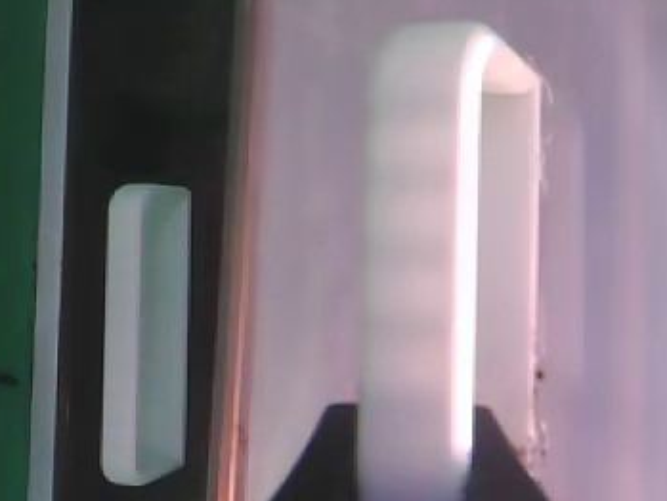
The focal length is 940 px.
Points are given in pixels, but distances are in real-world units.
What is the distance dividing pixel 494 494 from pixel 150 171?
27.5 centimetres

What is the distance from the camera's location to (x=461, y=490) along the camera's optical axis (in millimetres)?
95

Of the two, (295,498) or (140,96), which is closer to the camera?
(295,498)

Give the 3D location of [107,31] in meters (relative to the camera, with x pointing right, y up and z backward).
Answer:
(-0.085, 0.083, -0.360)

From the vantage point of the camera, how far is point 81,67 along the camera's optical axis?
1.204 ft

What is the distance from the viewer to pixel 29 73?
376 millimetres

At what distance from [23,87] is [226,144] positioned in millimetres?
95

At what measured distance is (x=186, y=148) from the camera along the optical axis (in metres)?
0.342

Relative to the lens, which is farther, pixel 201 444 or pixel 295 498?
pixel 201 444

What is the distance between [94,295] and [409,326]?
275 millimetres

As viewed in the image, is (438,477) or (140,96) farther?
(140,96)

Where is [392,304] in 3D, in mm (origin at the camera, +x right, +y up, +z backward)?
(6, -6, -99)

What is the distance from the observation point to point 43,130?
0.378 meters

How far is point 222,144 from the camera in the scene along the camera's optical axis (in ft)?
1.099

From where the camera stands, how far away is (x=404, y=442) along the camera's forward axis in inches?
3.83

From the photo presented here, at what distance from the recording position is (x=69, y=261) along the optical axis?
1.195 ft

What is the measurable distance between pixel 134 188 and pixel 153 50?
5.4 centimetres
